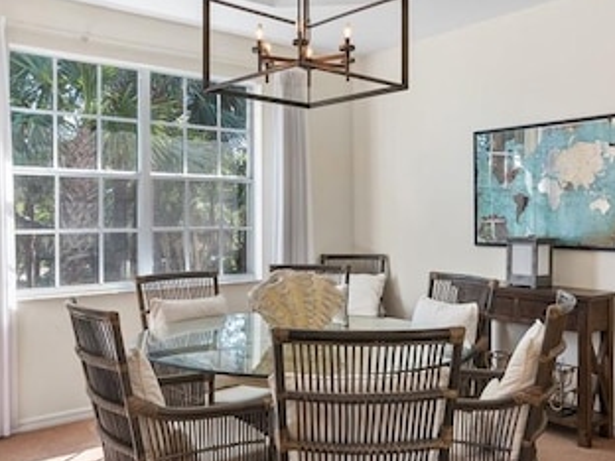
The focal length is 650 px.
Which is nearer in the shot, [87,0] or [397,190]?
[87,0]

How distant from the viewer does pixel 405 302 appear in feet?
17.7

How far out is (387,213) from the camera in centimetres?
558

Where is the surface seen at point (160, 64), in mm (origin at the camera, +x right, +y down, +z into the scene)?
(-1075, -1223, 4703)

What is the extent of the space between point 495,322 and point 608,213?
41.3 inches

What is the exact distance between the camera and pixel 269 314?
10.2 ft

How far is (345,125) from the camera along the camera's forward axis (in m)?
5.85

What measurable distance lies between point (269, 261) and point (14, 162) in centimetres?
206

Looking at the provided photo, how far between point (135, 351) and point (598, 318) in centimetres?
280

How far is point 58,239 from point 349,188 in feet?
8.56

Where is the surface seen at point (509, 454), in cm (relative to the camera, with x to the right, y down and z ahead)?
(75, 83, 243)

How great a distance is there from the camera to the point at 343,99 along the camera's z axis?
3.03m

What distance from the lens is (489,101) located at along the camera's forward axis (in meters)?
4.69

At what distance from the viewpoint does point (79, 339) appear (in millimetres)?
2466

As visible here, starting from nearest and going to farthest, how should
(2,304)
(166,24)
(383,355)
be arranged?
(383,355)
(2,304)
(166,24)

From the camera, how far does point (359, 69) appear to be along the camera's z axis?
228 inches

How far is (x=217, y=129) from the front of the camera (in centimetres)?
513

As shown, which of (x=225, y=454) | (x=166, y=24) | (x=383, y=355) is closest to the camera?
(x=383, y=355)

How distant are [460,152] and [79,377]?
10.4 ft

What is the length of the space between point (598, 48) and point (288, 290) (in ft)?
8.34

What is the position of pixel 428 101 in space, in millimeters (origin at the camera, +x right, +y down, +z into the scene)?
(975, -1042, 5172)

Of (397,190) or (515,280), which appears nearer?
(515,280)

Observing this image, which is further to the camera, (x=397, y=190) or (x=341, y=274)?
(x=397, y=190)
